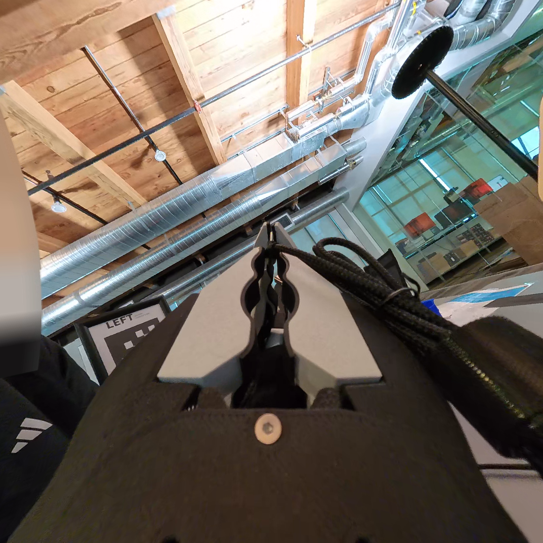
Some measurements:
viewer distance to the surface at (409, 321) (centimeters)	8
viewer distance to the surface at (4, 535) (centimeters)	17
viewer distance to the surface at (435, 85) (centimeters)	152
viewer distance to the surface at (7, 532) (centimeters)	18
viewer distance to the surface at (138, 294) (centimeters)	490
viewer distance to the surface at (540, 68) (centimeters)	325
